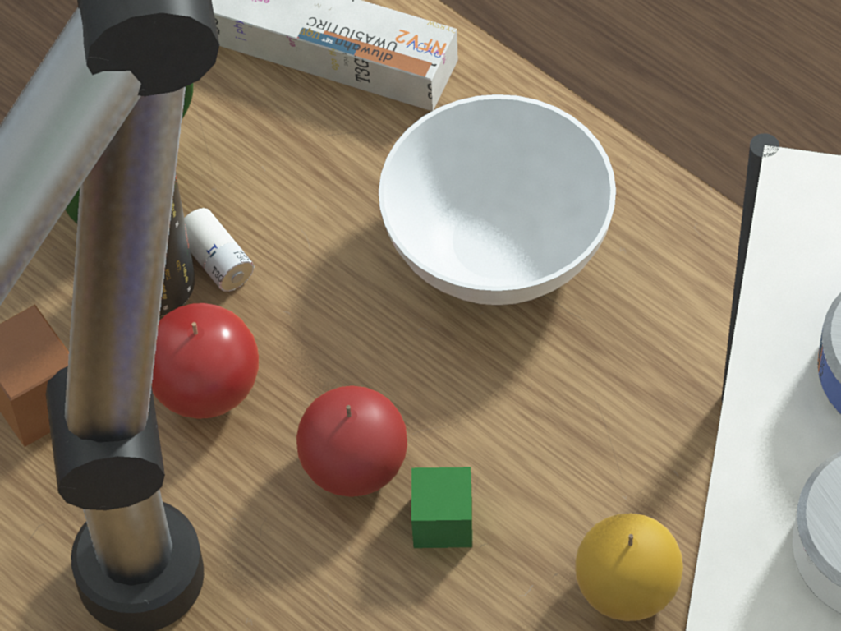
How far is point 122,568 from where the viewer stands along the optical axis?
1650 mm

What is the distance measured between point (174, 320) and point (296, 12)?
261 mm

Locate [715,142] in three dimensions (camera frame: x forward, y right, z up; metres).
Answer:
(2.965, 0.304, 0.178)

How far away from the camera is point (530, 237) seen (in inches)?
71.75

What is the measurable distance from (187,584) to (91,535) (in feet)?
0.22

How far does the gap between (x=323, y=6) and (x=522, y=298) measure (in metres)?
0.27

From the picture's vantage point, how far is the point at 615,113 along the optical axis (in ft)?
9.80

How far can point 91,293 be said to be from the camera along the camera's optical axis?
141.6cm

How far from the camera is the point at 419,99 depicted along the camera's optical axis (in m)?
1.88

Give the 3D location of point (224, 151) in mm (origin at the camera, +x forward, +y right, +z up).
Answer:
(1870, -127, 106)

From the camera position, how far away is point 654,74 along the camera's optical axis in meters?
3.01

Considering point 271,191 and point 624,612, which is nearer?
point 624,612

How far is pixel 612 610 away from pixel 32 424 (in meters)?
0.37

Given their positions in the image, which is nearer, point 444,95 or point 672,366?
point 672,366

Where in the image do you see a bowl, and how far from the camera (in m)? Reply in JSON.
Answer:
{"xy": [497, 198], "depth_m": 1.838}

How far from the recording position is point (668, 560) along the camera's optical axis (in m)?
1.65

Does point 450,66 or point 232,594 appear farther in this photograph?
point 450,66

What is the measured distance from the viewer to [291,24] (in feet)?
6.16
